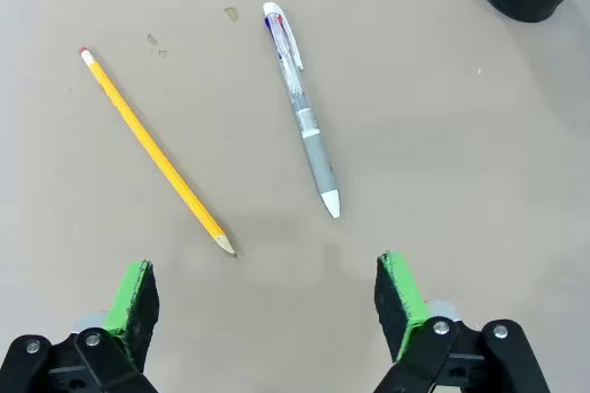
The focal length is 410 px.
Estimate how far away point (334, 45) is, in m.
0.254
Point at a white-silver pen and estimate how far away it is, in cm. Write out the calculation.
Location: (289, 54)
Edge pixels: (271, 2), (338, 217)
Apparent size = √((338 - 271)² + (217 - 2)²) = 225 px
Actual size ≈ 14.4 cm
Distance from the camera = focal length × actual size / apparent size = 410 × 14.4 / 225 = 26.2 cm
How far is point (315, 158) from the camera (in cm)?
24.5
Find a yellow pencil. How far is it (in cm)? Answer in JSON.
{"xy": [148, 143], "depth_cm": 26.2}
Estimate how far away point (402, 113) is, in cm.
24.3
